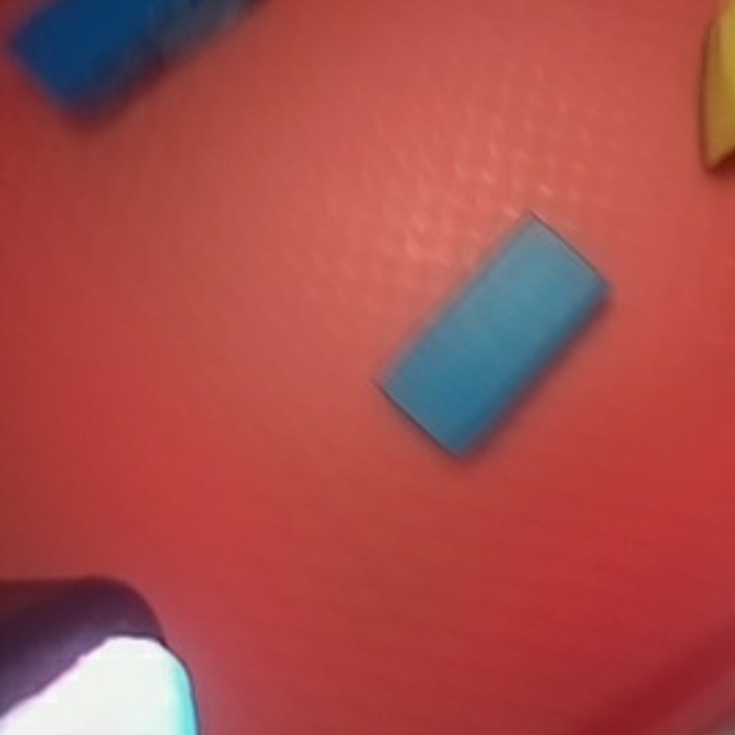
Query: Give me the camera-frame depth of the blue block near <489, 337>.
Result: I'd say 9.3 inches.
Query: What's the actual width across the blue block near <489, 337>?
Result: 1.2 inches wide.
